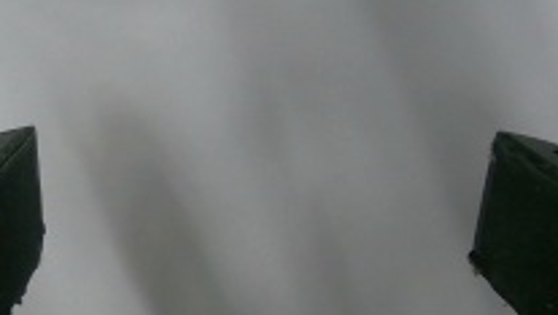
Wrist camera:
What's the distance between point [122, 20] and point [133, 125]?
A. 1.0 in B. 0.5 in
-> A
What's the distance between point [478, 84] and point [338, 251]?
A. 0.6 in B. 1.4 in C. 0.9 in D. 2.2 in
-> D
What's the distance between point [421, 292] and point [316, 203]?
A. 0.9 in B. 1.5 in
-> B
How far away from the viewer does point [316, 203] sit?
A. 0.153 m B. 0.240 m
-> A
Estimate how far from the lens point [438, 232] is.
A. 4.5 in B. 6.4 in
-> B
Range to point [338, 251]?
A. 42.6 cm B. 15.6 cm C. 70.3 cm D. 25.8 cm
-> B
